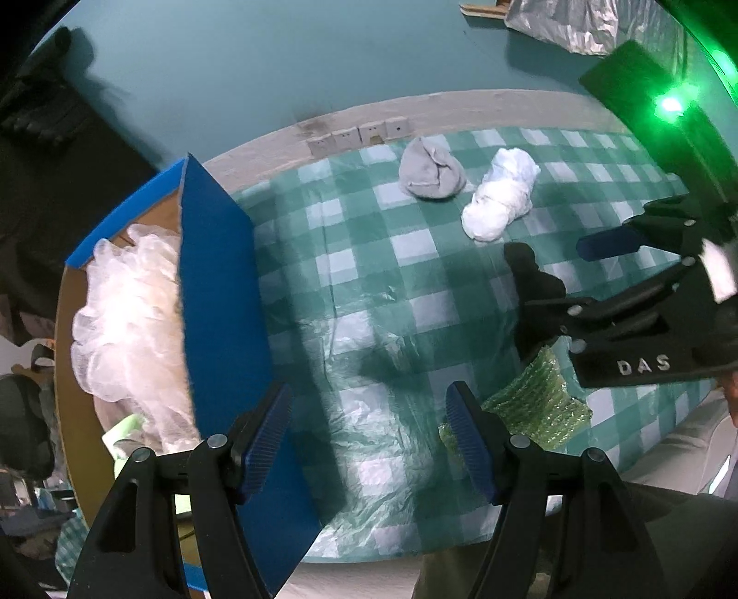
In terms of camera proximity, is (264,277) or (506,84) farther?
(506,84)

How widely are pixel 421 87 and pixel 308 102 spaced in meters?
0.339

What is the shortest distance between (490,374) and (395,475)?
10.6cm

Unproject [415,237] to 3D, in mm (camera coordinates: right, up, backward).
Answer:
(42, 62, -237)

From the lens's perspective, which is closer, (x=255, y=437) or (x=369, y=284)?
(x=255, y=437)

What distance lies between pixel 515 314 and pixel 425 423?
0.112m

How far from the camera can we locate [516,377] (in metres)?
0.193

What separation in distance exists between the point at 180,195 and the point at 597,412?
0.360 metres

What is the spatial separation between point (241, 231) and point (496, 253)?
23.0 cm

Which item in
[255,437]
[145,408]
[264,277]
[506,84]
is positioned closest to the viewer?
[255,437]

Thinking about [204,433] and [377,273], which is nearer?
[204,433]

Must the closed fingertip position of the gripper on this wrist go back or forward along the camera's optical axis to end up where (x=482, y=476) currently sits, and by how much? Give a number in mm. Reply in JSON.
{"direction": "back", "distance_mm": 63}

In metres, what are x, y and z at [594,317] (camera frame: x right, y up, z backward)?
(0.094, -0.003, -0.089)

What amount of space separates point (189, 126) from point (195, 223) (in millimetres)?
758

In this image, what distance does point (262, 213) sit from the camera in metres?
0.270

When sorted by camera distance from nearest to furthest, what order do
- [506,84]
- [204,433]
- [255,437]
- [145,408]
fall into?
[255,437] → [204,433] → [145,408] → [506,84]

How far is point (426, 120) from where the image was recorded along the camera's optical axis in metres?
0.773

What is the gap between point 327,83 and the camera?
0.590 meters

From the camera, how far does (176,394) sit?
15.2 cm

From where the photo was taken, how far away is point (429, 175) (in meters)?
0.213

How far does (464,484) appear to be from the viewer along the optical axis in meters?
0.177

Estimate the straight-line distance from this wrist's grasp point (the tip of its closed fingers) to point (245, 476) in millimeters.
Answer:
76

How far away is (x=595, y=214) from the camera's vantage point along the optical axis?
0.710 feet

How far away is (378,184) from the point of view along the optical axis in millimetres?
258

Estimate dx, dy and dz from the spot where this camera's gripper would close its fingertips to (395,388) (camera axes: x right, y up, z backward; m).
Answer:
(0.021, -0.024, -0.076)

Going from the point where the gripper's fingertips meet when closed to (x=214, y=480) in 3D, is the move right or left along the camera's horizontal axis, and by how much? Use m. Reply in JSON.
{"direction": "left", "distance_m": 0.039}

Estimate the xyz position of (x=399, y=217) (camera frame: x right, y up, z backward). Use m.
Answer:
(0.029, 0.083, -0.245)
